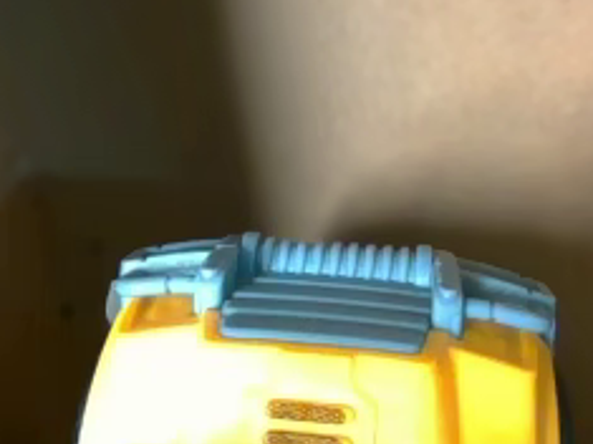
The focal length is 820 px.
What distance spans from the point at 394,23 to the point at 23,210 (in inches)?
3.26

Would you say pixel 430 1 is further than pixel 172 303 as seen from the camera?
Yes

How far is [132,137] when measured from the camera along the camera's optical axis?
6.51 inches

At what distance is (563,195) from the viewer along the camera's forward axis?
0.170 meters

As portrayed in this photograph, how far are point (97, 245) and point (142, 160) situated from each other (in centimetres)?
2.0

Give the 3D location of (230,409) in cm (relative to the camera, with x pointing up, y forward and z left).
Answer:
(-2.0, 8.7, 0.7)

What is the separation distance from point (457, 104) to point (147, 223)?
0.067 meters

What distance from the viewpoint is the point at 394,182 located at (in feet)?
0.552

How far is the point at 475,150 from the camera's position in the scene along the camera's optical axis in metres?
0.168

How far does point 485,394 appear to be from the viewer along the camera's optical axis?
0.289ft

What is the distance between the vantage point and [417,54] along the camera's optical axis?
0.165m

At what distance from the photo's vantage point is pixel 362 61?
164 millimetres

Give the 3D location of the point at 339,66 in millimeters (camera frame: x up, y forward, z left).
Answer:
(31, 164, -9)

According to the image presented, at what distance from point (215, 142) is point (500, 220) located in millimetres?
61

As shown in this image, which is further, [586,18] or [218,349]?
[586,18]

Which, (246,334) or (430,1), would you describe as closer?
(246,334)

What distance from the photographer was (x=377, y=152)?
0.167 meters

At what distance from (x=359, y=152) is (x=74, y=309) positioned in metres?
0.068

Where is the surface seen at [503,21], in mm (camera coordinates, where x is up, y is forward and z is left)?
(40, 164, -41)

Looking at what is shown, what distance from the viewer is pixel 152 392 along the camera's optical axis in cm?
9.0
